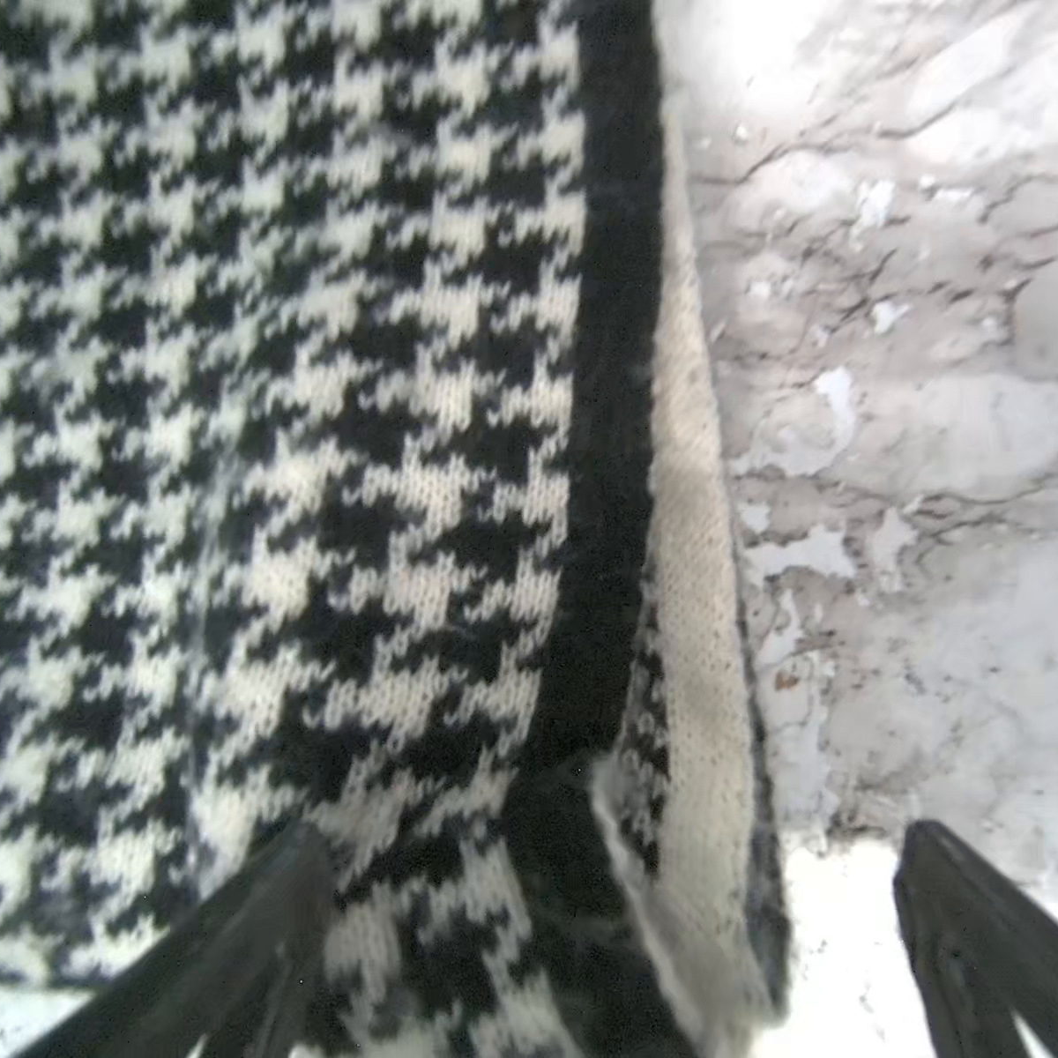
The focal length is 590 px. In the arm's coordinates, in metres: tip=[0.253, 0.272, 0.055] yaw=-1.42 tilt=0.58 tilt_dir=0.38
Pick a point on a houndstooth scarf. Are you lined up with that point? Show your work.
Houndstooth scarf: pixel (314, 548)
Spot straight below the gripper: (629, 773)
Error right in the picture ≈ -0.063 m
Error up in the picture ≈ 0.049 m
Picture right, in the arm's axes = (cos(yaw), sin(yaw)) = (cos(-1.42), sin(-1.42)) = (0.150, -0.989)
Picture up, in the arm's axes = (-sin(yaw), cos(yaw)) = (0.989, 0.150)
Move = error right × picture right + error up × picture up = -0.063 × (0.150, -0.989) + 0.049 × (0.989, 0.150) = (0.039, 0.070) m
Target = tip + move = (0.253, 0.272) + (0.039, 0.070) = (0.292, 0.342) m
Distance to move = √(0.039² + 0.070²) = 0.080 m
Lined up (within 0.02 m)? 0.080 ≥ 0.02, so no
